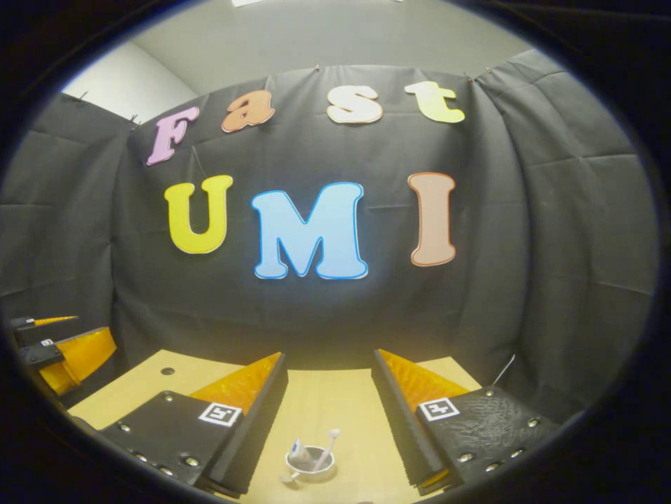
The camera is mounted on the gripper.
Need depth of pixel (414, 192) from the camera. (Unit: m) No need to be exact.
around 0.62 meters
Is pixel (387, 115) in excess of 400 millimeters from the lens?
yes
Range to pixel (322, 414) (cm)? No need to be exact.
around 42 centimeters
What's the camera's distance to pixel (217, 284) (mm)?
around 663 millimeters
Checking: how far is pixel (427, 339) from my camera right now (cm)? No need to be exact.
around 63 centimeters
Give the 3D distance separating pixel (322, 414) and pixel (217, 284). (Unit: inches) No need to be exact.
around 21 inches
